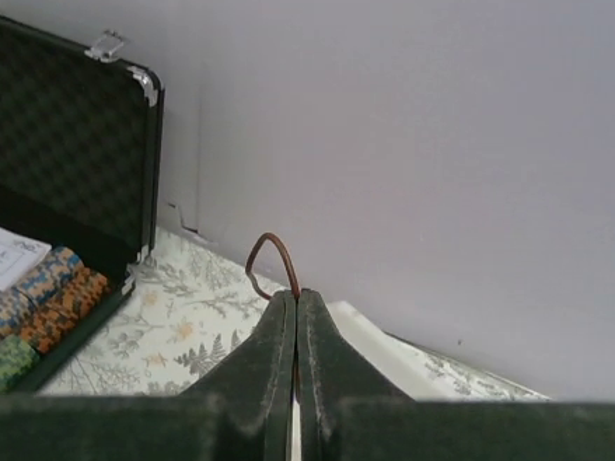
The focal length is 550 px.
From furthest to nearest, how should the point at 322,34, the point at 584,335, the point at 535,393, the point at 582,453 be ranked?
the point at 535,393
the point at 584,335
the point at 322,34
the point at 582,453

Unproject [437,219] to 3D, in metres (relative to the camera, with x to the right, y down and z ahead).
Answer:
(0.120, -0.010, 0.508)

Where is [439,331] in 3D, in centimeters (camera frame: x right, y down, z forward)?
(14.1, 10.8, 59.2)

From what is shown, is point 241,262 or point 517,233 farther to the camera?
point 241,262

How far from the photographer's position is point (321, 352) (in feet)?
0.32

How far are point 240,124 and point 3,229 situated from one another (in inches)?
11.92

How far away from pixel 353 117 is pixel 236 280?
9.77 inches

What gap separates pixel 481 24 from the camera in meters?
0.39

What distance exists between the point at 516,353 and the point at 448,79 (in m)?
0.30

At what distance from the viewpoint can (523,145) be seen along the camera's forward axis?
42.9 centimetres

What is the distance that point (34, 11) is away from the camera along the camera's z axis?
1.880 ft

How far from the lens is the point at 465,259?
0.52 m

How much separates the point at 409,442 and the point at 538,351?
0.57 m

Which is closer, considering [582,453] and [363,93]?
[582,453]

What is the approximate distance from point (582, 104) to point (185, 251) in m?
0.45

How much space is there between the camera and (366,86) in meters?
0.46

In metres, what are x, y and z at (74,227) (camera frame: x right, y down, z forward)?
(-0.259, -0.003, 0.608)

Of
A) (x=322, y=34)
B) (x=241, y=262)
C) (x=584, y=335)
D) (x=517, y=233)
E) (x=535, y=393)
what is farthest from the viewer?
(x=241, y=262)

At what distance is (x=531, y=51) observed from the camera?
1.265 ft

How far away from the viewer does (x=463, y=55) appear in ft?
1.34

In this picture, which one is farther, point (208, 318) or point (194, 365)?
point (208, 318)

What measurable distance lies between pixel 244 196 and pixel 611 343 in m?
0.39

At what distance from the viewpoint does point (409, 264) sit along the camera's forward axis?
1.826ft
